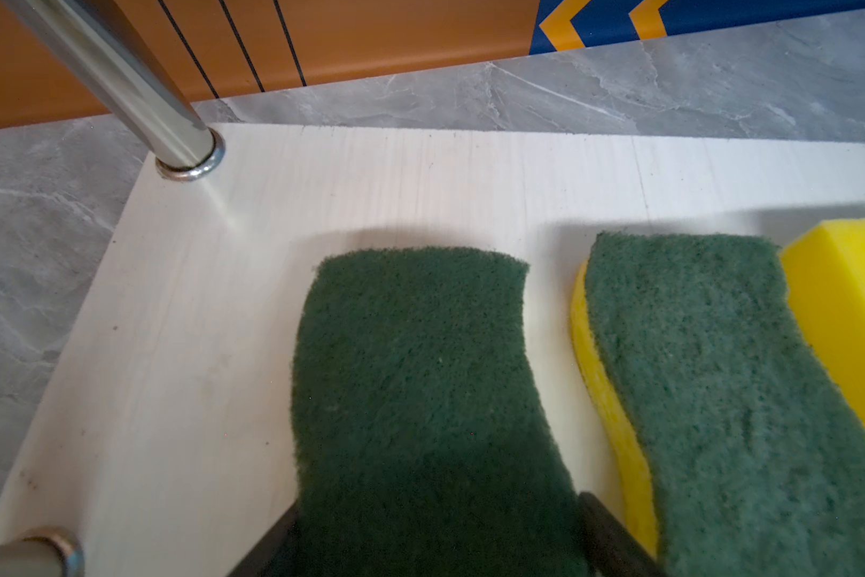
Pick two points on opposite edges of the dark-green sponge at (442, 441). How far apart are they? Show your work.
Actual size ~ 6.6 cm
Endpoints: (296, 442), (553, 441)
Size in pixels = sqrt((553 - 296)**2 + (442 - 441)**2) = 257 px
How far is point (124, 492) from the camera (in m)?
0.117
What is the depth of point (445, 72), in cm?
29.0
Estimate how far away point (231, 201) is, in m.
0.160
